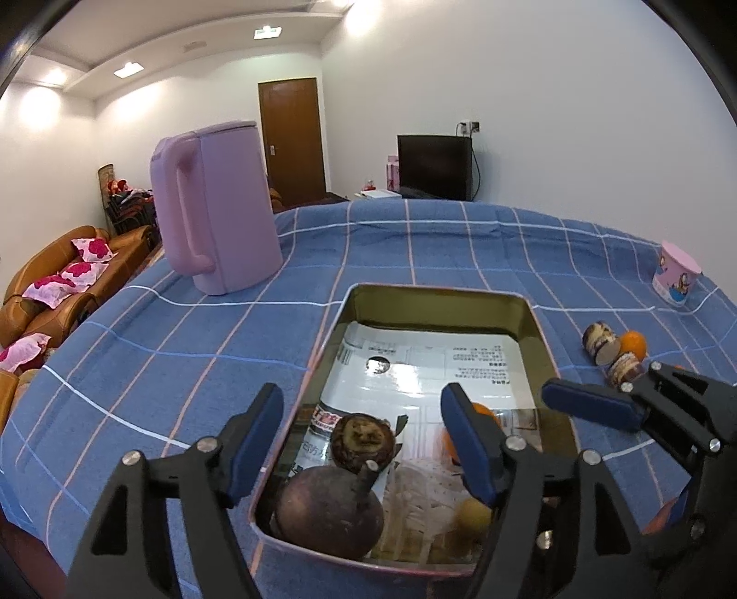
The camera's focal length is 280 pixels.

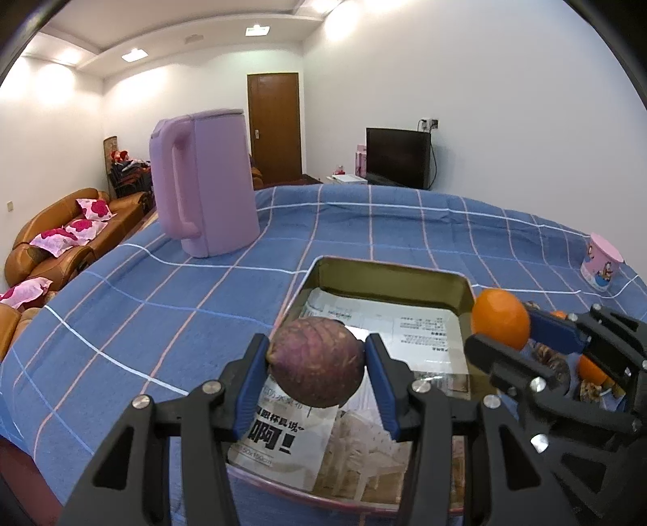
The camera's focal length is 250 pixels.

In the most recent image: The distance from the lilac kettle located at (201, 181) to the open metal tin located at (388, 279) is 0.266 m.
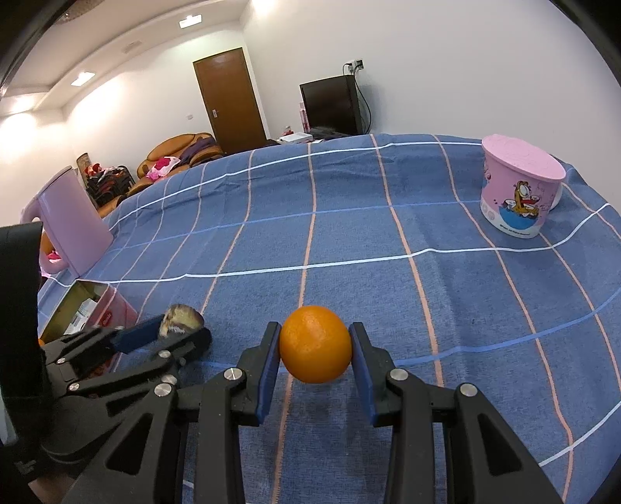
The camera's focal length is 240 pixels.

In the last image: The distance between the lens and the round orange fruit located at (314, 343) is 0.098 m.
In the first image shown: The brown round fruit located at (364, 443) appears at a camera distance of 0.141 m.
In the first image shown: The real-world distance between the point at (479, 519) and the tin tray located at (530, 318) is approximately 0.147 m.
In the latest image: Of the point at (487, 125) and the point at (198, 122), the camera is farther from the point at (198, 122).
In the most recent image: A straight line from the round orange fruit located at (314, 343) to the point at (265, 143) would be 4.568 m long.
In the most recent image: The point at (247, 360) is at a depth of 0.086 m.
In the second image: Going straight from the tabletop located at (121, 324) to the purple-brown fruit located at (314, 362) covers 0.249 m.
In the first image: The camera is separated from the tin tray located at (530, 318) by 0.188 m.
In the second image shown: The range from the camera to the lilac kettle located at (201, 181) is 0.290 m.
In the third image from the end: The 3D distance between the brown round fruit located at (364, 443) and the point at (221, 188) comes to 0.300 m.
